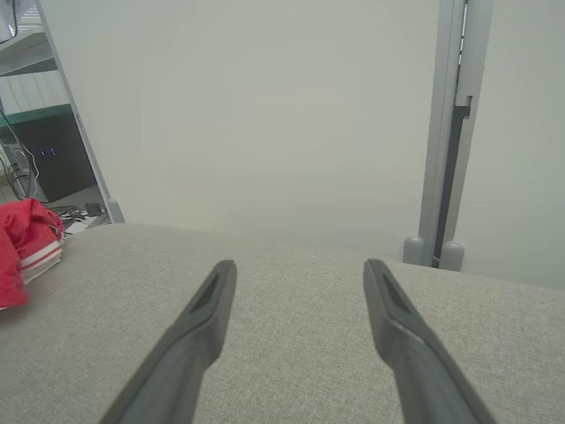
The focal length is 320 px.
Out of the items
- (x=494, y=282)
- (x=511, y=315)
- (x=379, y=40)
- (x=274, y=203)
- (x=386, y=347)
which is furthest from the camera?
(x=274, y=203)

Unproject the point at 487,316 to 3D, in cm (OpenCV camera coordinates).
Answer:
(17.0, 8.7, 24.9)

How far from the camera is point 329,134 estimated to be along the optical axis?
64.2cm

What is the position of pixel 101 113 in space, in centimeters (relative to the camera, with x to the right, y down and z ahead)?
(-51.1, -27.7, 93.1)

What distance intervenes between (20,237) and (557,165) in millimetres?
754

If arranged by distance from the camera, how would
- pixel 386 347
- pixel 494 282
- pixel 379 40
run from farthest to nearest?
pixel 379 40, pixel 494 282, pixel 386 347

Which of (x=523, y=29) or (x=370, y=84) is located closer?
(x=523, y=29)

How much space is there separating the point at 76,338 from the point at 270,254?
0.214 metres

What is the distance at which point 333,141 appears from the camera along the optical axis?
0.644 metres

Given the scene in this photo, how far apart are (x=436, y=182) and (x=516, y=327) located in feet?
1.285

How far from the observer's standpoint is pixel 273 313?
274 mm

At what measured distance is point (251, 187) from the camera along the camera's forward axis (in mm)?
787

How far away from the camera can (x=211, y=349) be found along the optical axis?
0.079 m

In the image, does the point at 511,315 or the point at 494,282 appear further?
the point at 494,282

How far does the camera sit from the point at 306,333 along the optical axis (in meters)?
0.246

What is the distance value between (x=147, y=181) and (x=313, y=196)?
20.88 inches

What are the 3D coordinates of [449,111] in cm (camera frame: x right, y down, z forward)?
(28.1, -16.8, 53.4)

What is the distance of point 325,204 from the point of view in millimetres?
708

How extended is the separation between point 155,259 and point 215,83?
1.522ft

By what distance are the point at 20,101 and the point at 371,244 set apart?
8.943 feet

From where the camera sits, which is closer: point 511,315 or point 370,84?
point 511,315

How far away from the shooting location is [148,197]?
3.246ft

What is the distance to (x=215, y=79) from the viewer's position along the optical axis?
2.350ft
